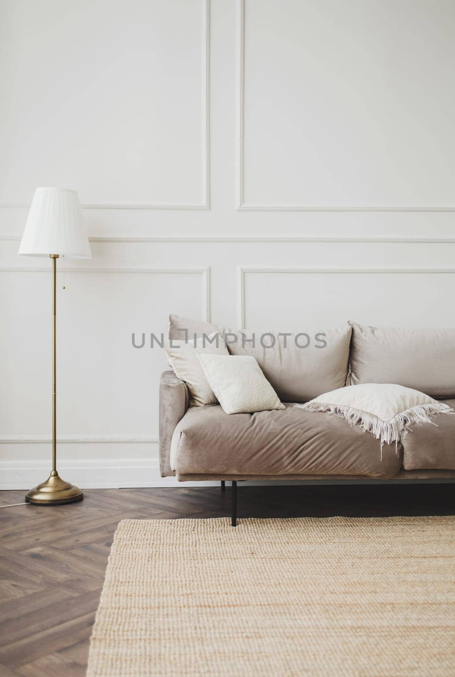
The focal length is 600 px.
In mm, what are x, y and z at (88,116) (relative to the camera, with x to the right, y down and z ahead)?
(-766, -1222, 3332)

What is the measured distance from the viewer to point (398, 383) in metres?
3.06

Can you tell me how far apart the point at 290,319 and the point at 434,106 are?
4.84ft

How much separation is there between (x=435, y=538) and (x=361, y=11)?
2.83 metres

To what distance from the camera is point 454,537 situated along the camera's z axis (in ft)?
7.93

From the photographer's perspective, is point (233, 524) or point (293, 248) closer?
point (233, 524)

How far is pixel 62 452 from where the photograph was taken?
3.36 metres

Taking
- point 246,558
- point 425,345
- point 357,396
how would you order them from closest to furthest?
point 246,558 < point 357,396 < point 425,345

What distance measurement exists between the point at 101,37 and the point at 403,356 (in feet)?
7.81

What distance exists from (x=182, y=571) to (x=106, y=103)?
2503 mm

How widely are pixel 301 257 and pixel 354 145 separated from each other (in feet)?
2.32

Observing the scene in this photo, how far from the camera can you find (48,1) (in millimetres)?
3299

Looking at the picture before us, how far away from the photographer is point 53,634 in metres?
1.68

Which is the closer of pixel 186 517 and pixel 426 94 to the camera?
pixel 186 517

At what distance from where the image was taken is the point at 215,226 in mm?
3408

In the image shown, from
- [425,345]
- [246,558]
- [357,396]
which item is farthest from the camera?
[425,345]

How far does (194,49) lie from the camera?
3350mm

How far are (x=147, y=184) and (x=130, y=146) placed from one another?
23cm

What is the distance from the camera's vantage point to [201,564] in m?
2.14

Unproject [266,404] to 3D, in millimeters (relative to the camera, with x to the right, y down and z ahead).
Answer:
(175, 297, 2709)

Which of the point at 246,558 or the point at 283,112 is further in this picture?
the point at 283,112

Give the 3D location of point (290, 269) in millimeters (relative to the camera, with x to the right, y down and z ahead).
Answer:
(357, -392, 3418)

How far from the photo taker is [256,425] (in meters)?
2.46
